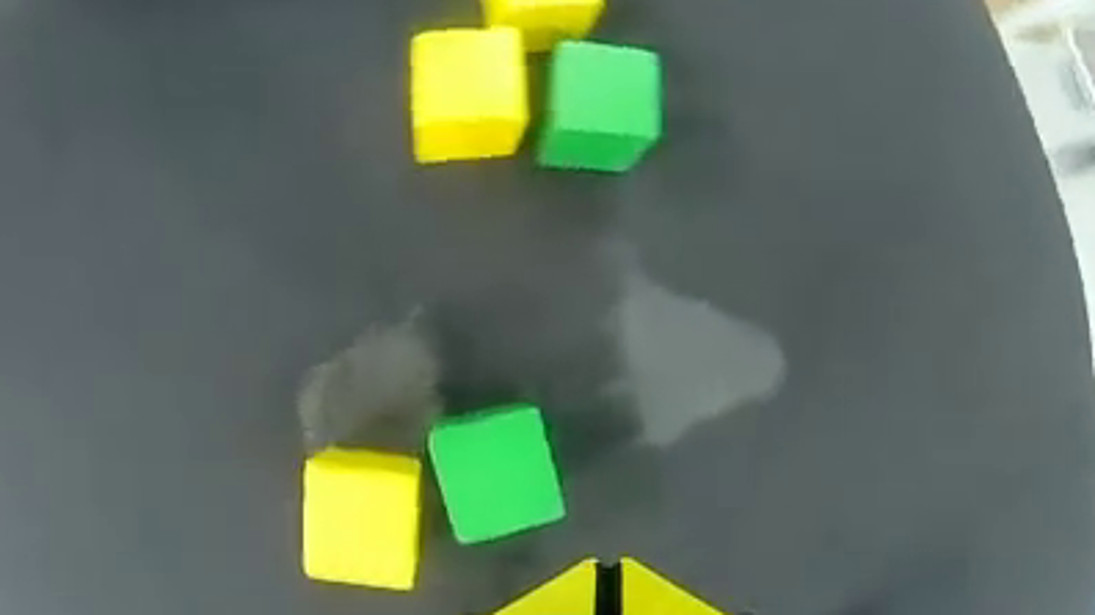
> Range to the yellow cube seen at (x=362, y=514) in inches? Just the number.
5.2
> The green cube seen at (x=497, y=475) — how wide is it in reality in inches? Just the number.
1.2
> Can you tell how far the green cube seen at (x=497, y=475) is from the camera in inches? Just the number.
5.5
